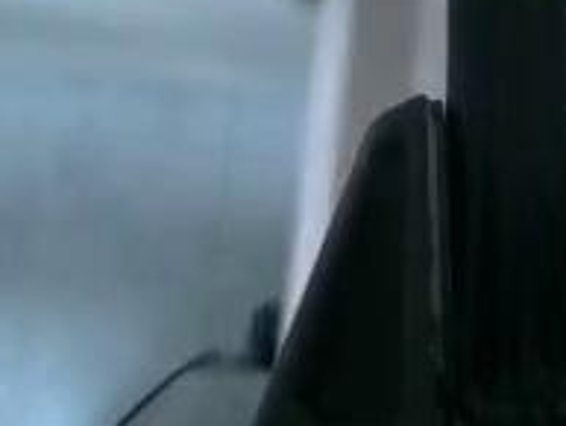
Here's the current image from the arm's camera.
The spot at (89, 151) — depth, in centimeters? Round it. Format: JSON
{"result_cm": 120}
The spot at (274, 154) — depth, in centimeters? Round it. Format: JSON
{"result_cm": 111}
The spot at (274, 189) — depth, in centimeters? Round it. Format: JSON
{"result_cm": 111}
